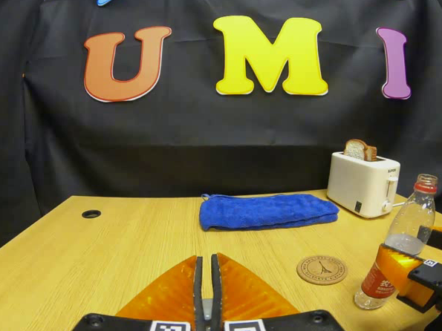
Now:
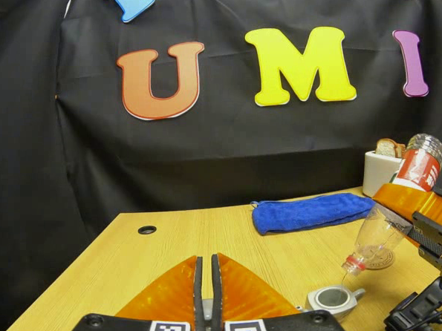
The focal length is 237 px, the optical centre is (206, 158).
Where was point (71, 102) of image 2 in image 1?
[36, 81]
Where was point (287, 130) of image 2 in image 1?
[248, 122]
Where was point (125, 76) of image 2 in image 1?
[89, 58]
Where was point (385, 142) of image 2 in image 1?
[354, 143]
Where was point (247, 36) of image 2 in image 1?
[216, 22]
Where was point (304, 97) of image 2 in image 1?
[269, 88]
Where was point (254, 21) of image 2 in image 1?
[226, 9]
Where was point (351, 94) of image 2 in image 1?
[322, 89]
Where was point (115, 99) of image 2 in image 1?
[77, 80]
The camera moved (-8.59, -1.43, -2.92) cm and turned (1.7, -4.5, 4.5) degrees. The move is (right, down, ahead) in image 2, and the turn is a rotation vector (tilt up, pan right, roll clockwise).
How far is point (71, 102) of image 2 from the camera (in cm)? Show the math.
Match in image 1: (36, 81)
Lens distortion: too large to triangulate
Depth: about 72.5 cm
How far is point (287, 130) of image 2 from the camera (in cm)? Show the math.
Match in image 1: (248, 122)
Lens distortion: too large to triangulate
Depth: about 68.6 cm
